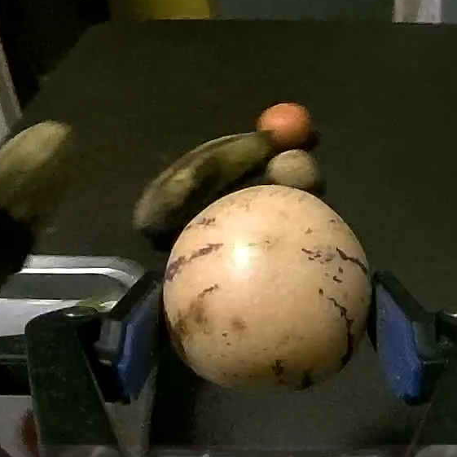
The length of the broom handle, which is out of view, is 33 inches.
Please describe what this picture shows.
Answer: A gripper with blue pads is positioned around a large, round, pale yellow fruit with dark purple streaks, while several other pieces of produce rest on a dark table behind it.
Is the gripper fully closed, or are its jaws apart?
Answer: The jaws of the gripper are apart.
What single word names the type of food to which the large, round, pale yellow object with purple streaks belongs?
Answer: Fruit
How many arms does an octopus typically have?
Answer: An octopus typically has eight arms.
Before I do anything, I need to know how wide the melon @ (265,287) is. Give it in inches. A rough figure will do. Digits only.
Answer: 2
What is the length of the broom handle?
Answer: The broom handle is 33 inches long.
